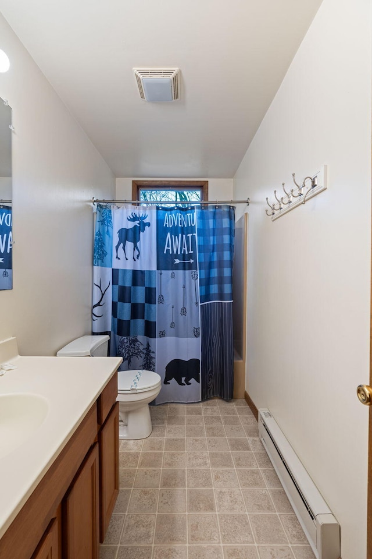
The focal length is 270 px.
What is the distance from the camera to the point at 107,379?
106cm

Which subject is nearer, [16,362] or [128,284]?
[16,362]

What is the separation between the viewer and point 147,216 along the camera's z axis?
8.08 feet

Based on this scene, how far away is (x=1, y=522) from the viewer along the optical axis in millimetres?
454

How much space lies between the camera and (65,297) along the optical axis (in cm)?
187

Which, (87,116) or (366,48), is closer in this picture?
(366,48)

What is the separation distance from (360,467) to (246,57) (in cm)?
195

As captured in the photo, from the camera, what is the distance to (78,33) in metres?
1.33

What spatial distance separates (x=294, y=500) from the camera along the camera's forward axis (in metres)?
1.30

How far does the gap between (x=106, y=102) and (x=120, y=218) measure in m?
0.91

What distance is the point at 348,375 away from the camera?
1.00m

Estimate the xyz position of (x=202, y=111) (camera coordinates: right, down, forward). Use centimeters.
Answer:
(12, -120, 193)

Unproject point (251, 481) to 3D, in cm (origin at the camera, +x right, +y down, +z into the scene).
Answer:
(38, 117, 157)

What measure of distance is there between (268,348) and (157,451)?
3.39ft

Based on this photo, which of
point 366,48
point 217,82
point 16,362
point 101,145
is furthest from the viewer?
point 101,145

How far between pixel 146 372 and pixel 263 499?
113 cm

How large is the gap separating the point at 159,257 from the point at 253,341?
1.11m

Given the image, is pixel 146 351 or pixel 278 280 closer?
pixel 278 280

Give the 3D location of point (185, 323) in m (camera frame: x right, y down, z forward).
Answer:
(0.00, 0.40, 2.48)

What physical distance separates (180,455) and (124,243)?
5.65ft

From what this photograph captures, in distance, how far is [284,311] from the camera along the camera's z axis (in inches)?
63.8

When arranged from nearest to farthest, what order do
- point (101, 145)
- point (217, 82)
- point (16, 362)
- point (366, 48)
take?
1. point (366, 48)
2. point (16, 362)
3. point (217, 82)
4. point (101, 145)

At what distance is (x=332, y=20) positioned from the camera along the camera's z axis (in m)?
1.10
